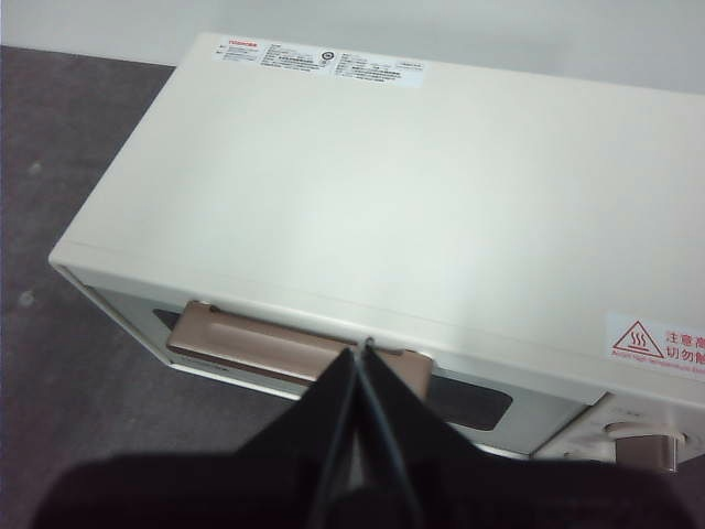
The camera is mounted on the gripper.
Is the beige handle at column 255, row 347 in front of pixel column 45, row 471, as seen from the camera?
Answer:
yes
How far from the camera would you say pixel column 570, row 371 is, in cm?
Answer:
The depth is 22.1 centimetres.
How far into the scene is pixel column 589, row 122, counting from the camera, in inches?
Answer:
Roughly 11.6 inches from the viewpoint.
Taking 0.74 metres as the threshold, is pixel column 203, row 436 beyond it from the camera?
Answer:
no
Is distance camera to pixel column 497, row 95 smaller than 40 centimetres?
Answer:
yes
